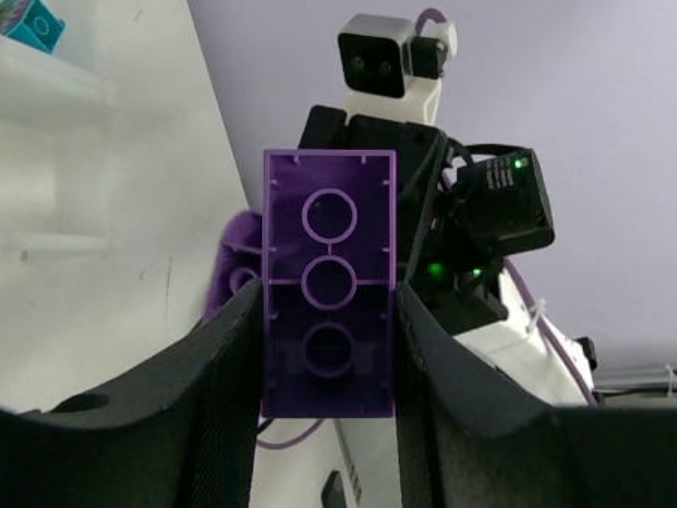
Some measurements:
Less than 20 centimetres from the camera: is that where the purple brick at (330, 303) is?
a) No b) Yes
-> b
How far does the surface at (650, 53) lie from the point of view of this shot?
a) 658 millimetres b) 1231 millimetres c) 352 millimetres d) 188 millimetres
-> a
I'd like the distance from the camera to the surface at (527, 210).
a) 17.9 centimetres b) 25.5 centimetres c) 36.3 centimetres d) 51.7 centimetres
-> c
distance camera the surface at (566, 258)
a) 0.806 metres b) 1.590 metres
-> a
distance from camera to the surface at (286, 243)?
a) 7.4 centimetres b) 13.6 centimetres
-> b
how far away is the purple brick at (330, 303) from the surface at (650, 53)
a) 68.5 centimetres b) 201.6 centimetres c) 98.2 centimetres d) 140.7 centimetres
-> a
